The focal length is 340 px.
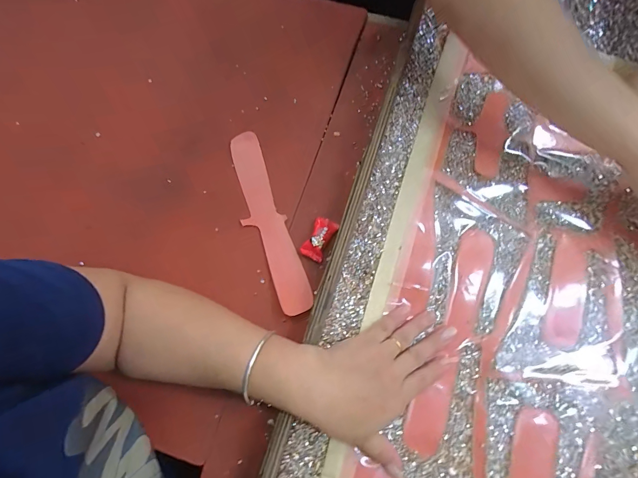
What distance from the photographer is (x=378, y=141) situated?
1.244ft

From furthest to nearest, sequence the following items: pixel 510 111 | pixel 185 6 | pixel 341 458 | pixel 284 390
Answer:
pixel 185 6
pixel 510 111
pixel 341 458
pixel 284 390

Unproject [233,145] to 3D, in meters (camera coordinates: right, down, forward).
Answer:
(-0.107, -0.117, 0.420)

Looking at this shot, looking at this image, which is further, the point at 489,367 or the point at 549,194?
the point at 549,194

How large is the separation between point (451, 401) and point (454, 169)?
0.250 m

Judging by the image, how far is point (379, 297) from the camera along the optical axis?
354 millimetres

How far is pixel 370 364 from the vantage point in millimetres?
294

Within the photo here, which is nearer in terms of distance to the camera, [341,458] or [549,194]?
[341,458]

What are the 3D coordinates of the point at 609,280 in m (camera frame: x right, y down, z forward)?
(0.302, 0.044, 0.350)

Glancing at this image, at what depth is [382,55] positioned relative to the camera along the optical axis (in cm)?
44.5

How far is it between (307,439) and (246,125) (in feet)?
1.238

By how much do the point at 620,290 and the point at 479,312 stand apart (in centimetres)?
14.7

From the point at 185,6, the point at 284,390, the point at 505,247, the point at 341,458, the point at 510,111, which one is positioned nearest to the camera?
the point at 284,390

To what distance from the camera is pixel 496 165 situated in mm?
389

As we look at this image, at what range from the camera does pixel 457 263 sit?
36.5 centimetres

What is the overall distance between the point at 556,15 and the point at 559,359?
1.060 feet

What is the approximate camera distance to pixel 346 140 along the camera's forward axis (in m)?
0.419

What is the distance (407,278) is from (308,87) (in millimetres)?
275

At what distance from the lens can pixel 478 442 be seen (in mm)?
318

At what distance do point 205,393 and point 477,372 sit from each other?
0.276 metres

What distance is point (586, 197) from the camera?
1.229 ft

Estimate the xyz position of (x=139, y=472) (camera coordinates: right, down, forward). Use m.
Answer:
(-0.141, 0.183, 0.264)

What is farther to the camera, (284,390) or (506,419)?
(506,419)
